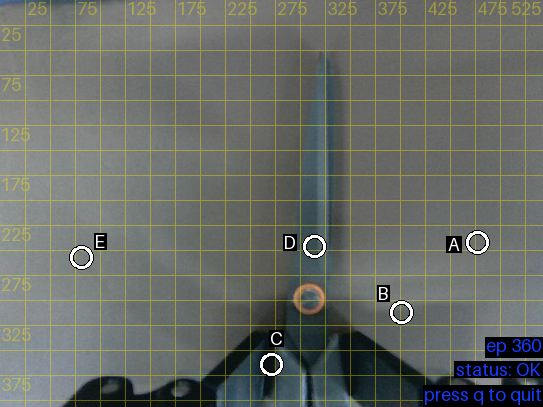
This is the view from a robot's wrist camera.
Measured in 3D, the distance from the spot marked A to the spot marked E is 14.0 cm.
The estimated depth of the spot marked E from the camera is 14.1 cm.
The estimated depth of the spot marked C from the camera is 13.1 cm.
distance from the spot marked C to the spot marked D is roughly 4.2 cm
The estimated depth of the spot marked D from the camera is 13.0 cm.
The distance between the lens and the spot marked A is 13.7 cm.
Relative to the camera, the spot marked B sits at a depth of 14.1 cm.
